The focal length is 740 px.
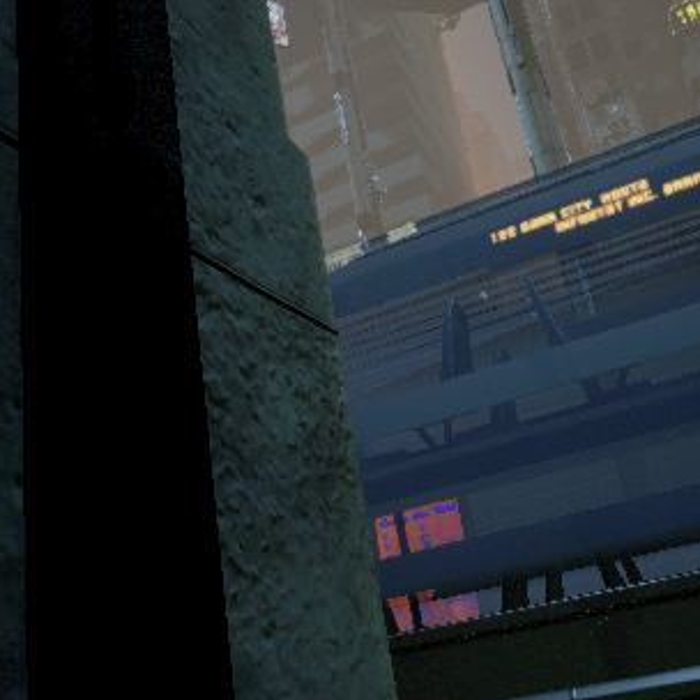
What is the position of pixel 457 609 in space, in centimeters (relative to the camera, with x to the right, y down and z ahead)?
(423, 1001, 2779)

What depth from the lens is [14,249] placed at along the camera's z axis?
125 centimetres

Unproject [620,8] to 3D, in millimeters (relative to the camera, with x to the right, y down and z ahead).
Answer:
(17284, -21577, 45355)

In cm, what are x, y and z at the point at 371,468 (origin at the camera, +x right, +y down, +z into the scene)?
(18, 83, 509)

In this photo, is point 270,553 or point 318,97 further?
point 318,97

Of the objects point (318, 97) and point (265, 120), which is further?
point (318, 97)

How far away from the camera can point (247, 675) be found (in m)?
1.41

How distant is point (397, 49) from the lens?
5182 cm

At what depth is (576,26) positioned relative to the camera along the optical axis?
147ft

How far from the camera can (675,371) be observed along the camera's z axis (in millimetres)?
26346

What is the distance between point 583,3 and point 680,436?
47.5 meters

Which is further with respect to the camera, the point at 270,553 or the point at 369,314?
the point at 369,314

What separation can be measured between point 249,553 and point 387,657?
64 cm

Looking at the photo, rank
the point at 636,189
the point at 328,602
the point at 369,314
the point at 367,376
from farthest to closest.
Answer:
the point at 369,314 → the point at 367,376 → the point at 636,189 → the point at 328,602

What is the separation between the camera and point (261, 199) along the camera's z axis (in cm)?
210

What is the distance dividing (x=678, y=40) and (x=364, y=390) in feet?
90.3

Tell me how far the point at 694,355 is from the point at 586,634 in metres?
25.4

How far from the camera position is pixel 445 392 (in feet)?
15.0

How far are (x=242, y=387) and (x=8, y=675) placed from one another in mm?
812

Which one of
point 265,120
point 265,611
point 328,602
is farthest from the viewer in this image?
point 265,120

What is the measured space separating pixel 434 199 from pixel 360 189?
42.1ft

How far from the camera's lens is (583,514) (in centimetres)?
396

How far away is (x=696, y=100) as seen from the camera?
40.7 m
